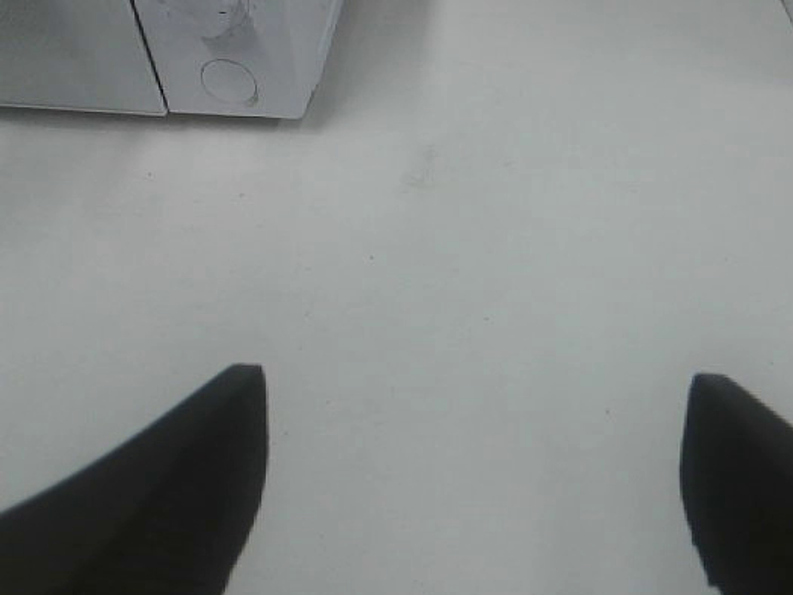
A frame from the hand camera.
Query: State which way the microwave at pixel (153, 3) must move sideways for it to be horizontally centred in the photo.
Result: right
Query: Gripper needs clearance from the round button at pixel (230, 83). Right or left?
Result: right
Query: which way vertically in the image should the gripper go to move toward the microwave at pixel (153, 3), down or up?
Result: up
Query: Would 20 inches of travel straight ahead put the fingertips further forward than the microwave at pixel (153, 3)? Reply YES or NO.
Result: YES.
